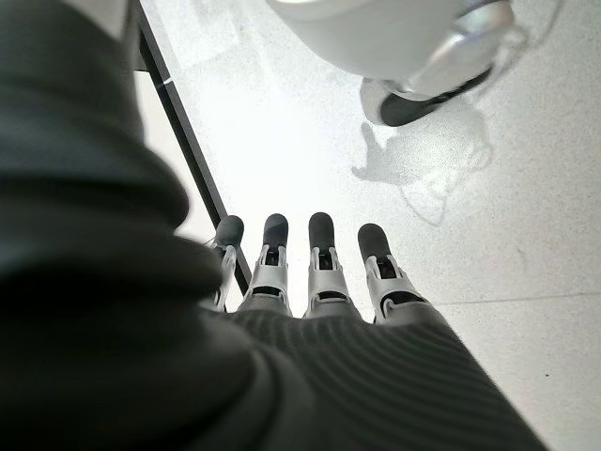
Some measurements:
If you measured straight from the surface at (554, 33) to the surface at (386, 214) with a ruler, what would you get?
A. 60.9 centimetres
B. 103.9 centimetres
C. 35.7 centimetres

C

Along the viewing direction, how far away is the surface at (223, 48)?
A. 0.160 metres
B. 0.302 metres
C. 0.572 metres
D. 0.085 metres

C

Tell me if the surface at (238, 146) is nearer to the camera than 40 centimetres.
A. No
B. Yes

A

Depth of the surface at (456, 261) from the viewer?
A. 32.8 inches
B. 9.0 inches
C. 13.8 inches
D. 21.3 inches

D

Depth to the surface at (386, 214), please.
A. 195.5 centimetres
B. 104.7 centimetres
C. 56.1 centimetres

C

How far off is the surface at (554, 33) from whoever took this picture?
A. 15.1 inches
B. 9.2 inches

A

